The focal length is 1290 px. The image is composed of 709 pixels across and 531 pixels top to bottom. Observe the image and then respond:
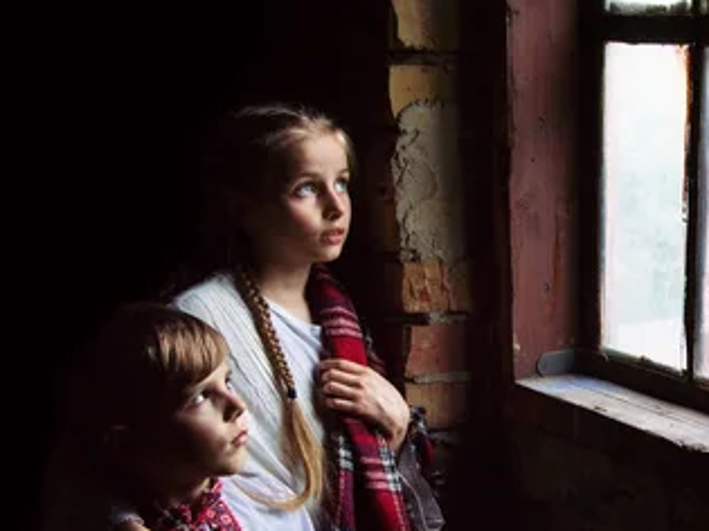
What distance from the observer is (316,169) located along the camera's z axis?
1907 millimetres

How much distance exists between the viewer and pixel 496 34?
7.03 feet

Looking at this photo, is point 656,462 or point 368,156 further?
point 368,156

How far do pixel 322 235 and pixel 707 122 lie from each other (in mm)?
588

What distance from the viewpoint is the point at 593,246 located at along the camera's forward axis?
2.16 m

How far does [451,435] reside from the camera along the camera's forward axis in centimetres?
226

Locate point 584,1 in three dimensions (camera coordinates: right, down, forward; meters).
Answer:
(0.38, -0.44, 2.12)

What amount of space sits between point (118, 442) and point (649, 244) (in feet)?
2.86

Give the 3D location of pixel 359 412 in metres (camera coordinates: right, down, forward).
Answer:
(0.01, 0.22, 1.97)

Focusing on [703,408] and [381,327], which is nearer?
[703,408]

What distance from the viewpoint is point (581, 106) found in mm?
2154

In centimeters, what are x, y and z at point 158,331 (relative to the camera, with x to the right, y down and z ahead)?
(-26, 9, 172)

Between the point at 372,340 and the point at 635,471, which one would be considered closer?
the point at 635,471

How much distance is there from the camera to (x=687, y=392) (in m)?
1.93

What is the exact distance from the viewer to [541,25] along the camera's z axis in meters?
2.11

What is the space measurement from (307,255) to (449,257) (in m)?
0.36

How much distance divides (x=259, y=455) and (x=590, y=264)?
0.66m

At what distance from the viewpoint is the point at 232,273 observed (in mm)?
1965

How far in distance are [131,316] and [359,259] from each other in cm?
66

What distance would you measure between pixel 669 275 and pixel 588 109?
34 centimetres

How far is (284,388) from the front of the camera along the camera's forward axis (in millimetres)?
1903
